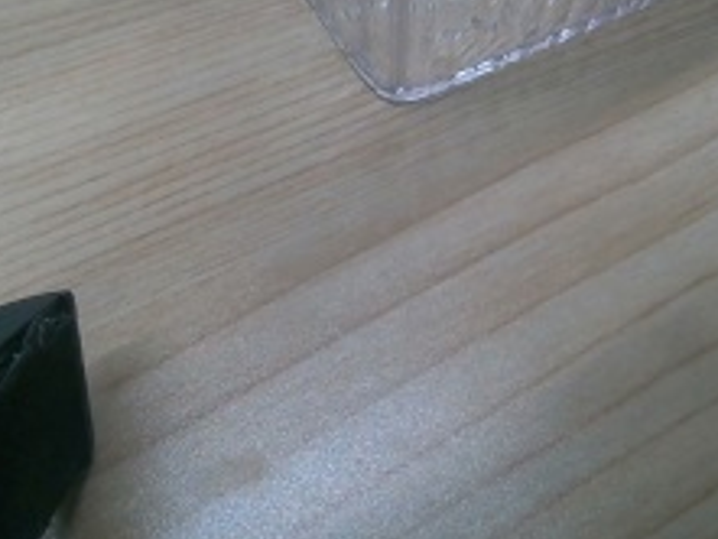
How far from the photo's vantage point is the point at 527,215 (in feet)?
0.385

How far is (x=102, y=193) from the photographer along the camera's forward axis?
0.389 feet

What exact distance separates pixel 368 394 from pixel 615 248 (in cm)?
4.7

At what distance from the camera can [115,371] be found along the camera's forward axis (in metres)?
0.105

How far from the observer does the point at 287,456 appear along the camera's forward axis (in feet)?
0.327

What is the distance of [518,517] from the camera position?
96mm

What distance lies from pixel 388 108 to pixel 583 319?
1.98 inches

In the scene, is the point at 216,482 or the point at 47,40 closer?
the point at 216,482

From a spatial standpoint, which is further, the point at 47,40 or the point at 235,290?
the point at 47,40

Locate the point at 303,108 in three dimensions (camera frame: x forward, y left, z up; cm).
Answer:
(12.7, 1.0, 2.9)

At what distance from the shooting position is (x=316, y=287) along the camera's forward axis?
0.365 ft

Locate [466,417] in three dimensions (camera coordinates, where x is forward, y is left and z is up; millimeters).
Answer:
(102, -16, -21)

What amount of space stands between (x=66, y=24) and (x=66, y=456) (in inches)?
3.57

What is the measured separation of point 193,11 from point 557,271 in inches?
3.35

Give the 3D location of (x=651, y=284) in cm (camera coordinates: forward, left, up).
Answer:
(11.2, -4.6, -0.2)

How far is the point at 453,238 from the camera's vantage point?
0.379 ft

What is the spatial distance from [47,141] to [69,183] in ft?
0.034

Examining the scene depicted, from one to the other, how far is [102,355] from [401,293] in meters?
0.047

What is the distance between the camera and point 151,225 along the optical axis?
0.116 meters

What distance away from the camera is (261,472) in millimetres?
99

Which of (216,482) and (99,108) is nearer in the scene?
(216,482)
